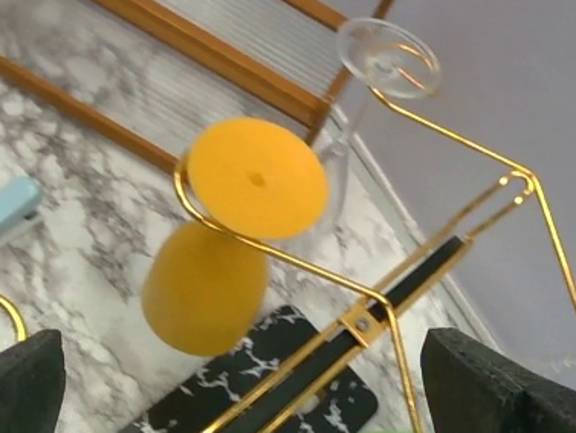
Seen from the camera, the spot at (520, 297) lies at a depth of 652 millimetres.
The distance between the lens and the spot at (483, 51) is 613 millimetres.
The camera sees the spot at (508, 216) at a depth of 639 millimetres.
Of the spot at (405, 240) and the spot at (90, 384), the one in front from the camera's view is the spot at (90, 384).
Measured from the camera, the closer of the spot at (459, 427) and the spot at (569, 3) is the spot at (459, 427).
Straight-line distance, the spot at (483, 51) to the spot at (520, 297): 260 millimetres.
